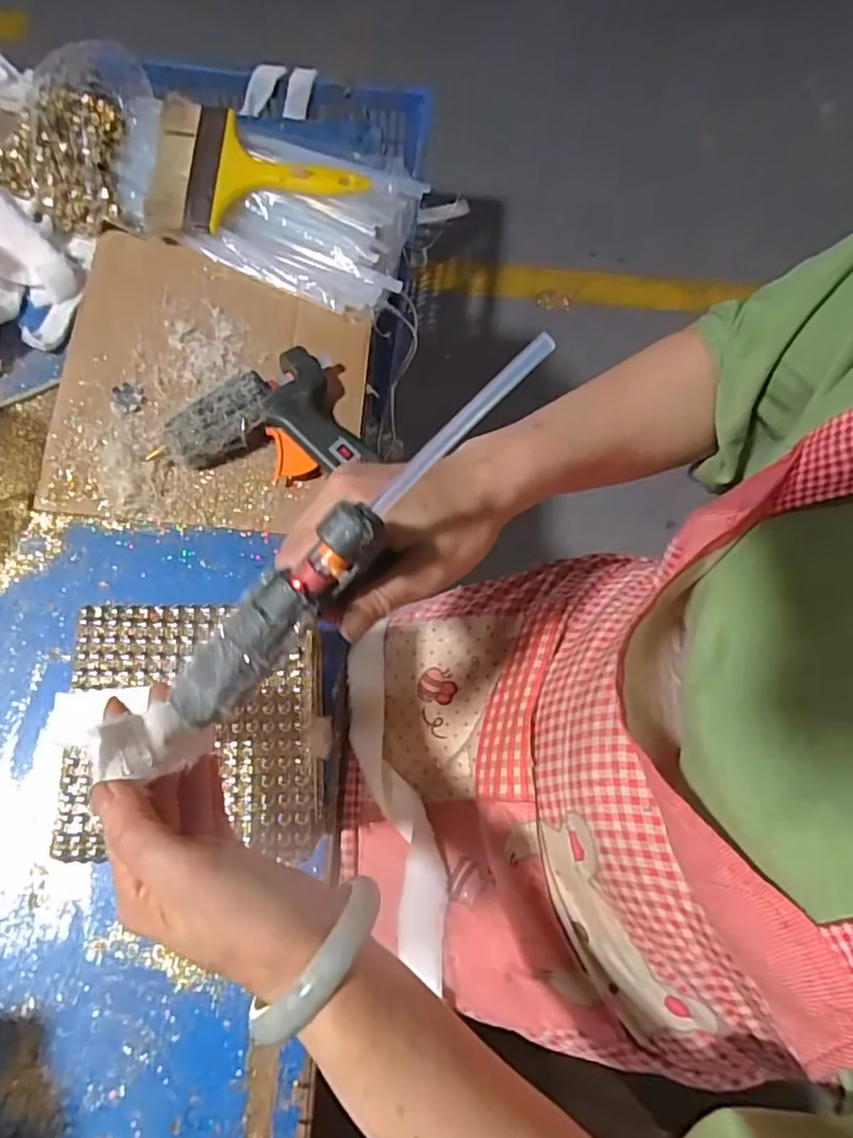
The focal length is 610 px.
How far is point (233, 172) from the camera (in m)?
0.606
